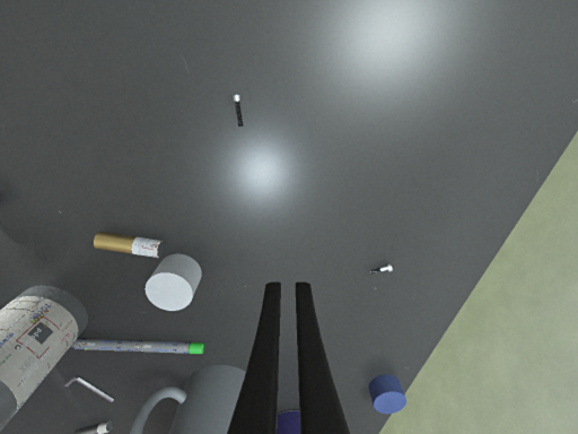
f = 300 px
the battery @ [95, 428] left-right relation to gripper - left
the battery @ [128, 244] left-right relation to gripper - left
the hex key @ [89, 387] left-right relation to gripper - left
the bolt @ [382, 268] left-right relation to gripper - right
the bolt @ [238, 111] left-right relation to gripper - left
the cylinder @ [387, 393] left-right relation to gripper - right
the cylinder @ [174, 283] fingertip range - 5.7 inches
